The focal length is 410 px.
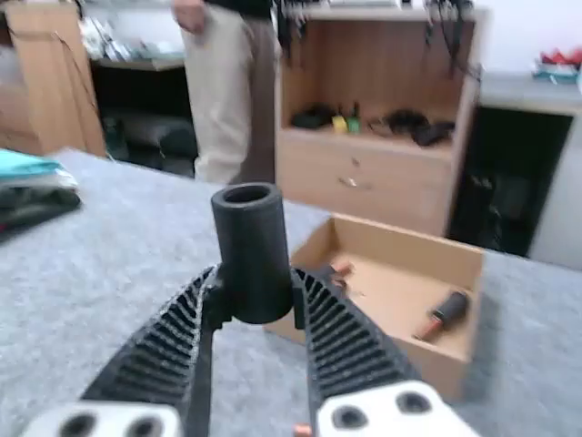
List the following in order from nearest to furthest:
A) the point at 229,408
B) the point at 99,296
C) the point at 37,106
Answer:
the point at 229,408, the point at 99,296, the point at 37,106

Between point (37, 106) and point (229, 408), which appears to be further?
point (37, 106)

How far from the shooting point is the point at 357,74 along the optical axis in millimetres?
1053

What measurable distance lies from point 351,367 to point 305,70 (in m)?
1.03

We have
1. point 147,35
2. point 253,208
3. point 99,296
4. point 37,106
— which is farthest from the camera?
point 147,35

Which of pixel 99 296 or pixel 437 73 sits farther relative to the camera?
pixel 437 73

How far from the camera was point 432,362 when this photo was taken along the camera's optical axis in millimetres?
265

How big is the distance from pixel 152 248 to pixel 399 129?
780mm

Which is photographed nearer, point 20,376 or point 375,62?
point 20,376

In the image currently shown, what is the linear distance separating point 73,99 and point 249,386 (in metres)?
1.50

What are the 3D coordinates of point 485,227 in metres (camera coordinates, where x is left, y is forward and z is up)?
(-0.612, 1.277, -0.047)

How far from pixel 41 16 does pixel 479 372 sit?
1542 millimetres

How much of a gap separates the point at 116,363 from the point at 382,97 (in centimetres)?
105.8

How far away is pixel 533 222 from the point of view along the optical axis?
4.394ft

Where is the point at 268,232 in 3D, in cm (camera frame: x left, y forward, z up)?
(0.5, 11.6, -0.6)

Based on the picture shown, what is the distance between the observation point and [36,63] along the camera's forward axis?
1.34 m

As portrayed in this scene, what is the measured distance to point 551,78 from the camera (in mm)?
1226

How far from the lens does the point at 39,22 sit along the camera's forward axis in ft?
4.27

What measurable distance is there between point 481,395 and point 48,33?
5.106ft

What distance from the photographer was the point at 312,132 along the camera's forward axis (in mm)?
1045

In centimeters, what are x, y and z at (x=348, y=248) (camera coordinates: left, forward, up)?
(-6.5, 43.1, -3.8)

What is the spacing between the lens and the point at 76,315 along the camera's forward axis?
0.34 meters

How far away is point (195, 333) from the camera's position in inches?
3.82
